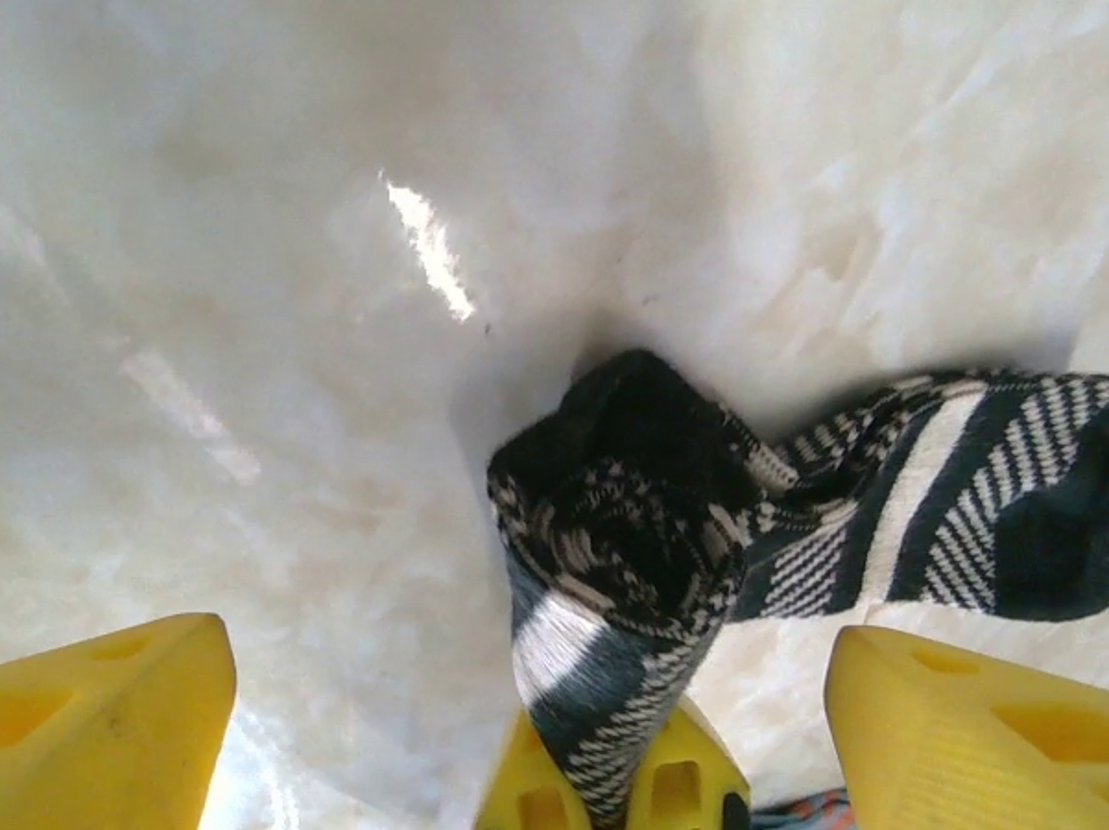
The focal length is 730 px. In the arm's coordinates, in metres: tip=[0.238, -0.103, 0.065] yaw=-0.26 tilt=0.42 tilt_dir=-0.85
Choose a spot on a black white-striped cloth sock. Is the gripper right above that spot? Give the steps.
Black white-striped cloth sock: pixel (969, 489)
Going straight down, the gripper lands at: (430, 405)
Error right in the picture ≈ 0.130 m
Error up in the picture ≈ -0.047 m
Picture right, in the arm's axes = (cos(yaw), sin(yaw)) = (cos(-0.26), sin(-0.26)) = (0.966, -0.257)
Picture up, in the arm's axes = (-sin(yaw), cos(yaw)) = (0.257, 0.966)
Move = error right · picture right + error up · picture up = 0.130 · (0.966, -0.257) + (-0.047) · (0.257, 0.966) = (0.114, -0.079) m
New position = tip + move = (0.238, -0.103) + (0.114, -0.079) = (0.352, -0.182) m
Length of the move = √(0.114² + (-0.079)²) = 0.139 m
Lined up (within 0.02 m)? 0.139 ≥ 0.02, so no
